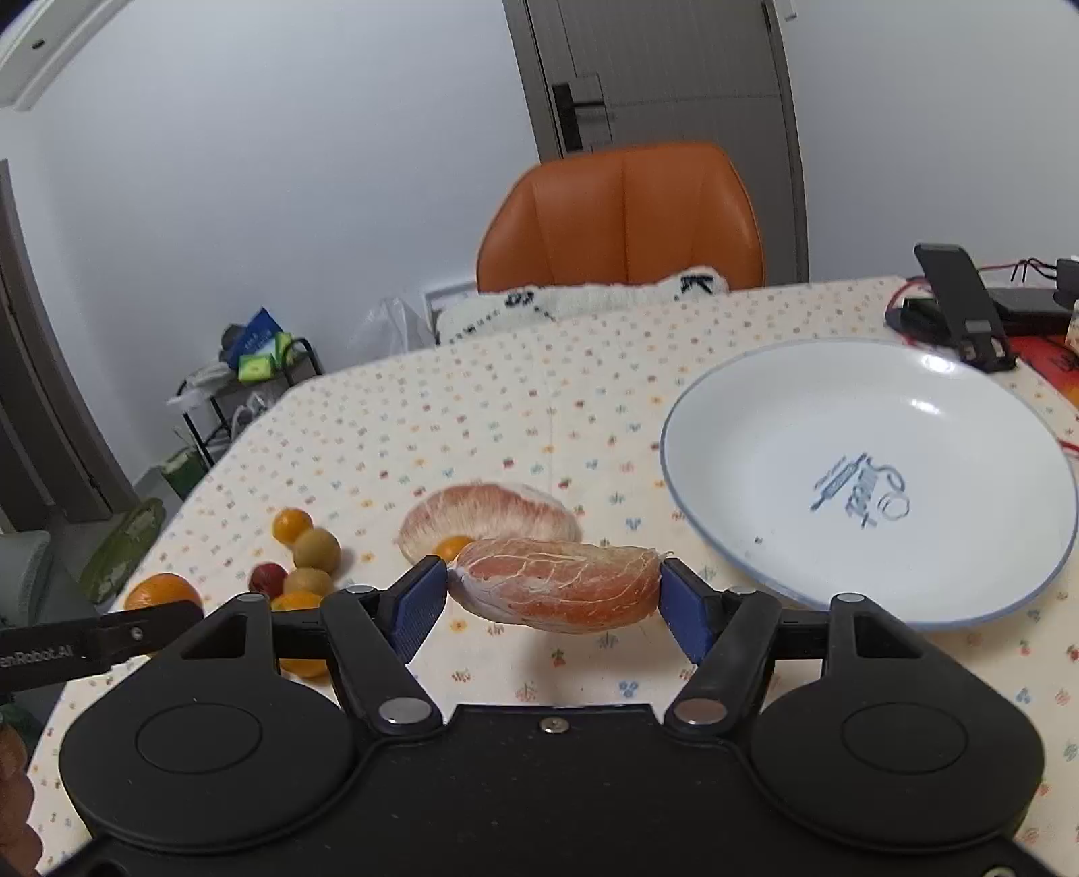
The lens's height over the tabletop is 0.17 m.
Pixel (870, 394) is 0.02 m above the tabletop.
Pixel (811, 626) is 0.08 m above the tabletop.
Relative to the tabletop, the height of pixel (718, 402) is 0.03 m.
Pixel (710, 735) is 0.11 m above the tabletop.
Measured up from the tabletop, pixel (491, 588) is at 0.07 m.
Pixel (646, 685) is 0.00 m above the tabletop.
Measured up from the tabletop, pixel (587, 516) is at 0.00 m.
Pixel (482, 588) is 0.07 m above the tabletop.
